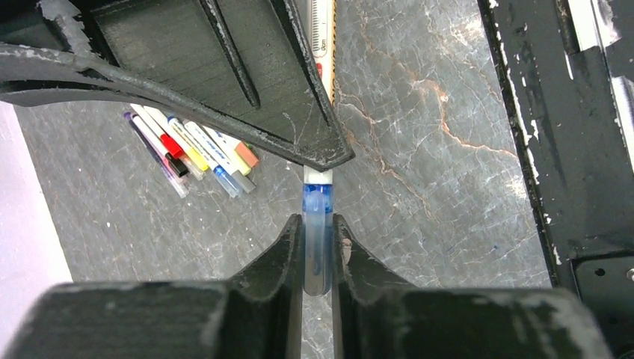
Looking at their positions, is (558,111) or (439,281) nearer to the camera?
(558,111)

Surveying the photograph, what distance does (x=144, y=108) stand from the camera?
40.8cm

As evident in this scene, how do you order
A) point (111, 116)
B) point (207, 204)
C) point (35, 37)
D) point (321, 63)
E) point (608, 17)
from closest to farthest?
point (35, 37) < point (321, 63) < point (608, 17) < point (207, 204) < point (111, 116)

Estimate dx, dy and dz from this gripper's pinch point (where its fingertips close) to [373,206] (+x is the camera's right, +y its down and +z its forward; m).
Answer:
(0.053, 0.006, 0.170)

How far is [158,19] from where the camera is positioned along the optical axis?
0.101m

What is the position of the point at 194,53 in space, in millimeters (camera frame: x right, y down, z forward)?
(-42, -41, 104)

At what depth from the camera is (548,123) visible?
250 millimetres

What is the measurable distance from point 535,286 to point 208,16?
31.2 centimetres

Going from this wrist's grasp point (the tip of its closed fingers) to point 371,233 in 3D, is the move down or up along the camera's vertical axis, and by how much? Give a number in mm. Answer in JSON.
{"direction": "down", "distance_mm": 35}

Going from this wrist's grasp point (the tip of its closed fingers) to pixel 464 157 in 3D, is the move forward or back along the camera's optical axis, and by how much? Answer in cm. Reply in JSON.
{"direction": "forward", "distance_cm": 12.9}

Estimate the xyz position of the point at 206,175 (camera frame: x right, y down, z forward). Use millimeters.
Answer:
(-142, -6, 398)

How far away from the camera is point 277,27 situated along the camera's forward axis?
11.0 centimetres

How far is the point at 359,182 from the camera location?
1.052 feet

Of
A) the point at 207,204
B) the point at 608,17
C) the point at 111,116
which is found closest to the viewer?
the point at 608,17

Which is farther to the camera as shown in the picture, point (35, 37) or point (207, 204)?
point (207, 204)

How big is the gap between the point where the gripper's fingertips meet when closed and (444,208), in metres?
0.183

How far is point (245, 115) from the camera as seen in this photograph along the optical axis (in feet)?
0.363

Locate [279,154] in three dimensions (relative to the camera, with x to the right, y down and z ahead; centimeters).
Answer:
(-1.5, -1.0, 11.8)

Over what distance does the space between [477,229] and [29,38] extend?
0.999ft

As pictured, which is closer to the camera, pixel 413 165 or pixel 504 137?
pixel 504 137

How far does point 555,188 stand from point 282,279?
0.265 m

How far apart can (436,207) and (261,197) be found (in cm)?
19.0

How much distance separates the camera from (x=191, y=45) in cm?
10.4

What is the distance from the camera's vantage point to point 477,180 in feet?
0.912

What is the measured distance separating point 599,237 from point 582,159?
6.2cm

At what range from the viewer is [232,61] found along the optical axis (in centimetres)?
10.7
